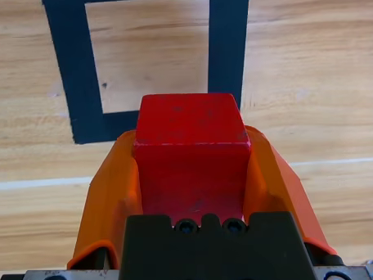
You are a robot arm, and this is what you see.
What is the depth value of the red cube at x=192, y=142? Close to 10.9 centimetres.
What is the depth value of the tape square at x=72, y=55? Close to 16.7 centimetres.
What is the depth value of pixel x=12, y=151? Close to 19.6 centimetres.
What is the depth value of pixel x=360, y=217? Close to 25.8 centimetres.
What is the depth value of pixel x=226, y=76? Close to 18.2 centimetres.
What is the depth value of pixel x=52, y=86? Close to 17.5 centimetres.
